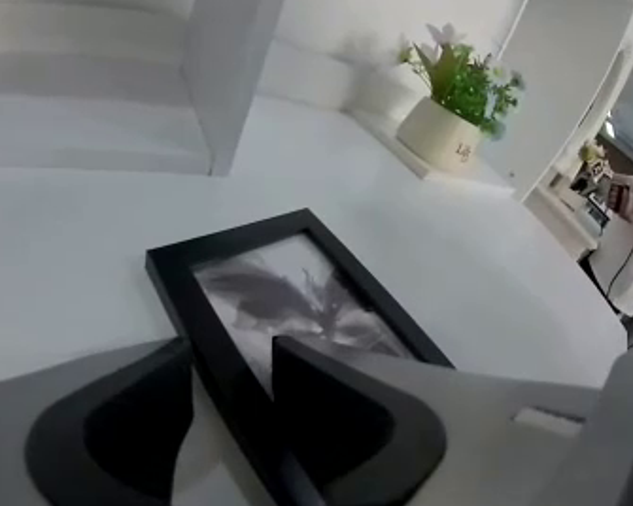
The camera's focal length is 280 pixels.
Input: How far are the open white shelf seen at (57, 101) and the point at (106, 253) from each other? No need to be exact.
Output: 17 centimetres
Input: How far does the open white shelf seen at (57, 101) lie from the point of view of this shot? No need to be exact.
Output: 15 centimetres
Input: the point at (106, 253) vs the point at (231, 182), which is further away
Output: the point at (231, 182)
Input: what depth is the point at (333, 151) at
No need to be exact.
Output: 33 centimetres
Input: Can you tell how far the point at (27, 165) is from the camera? No need to be exact.
Output: 12 centimetres
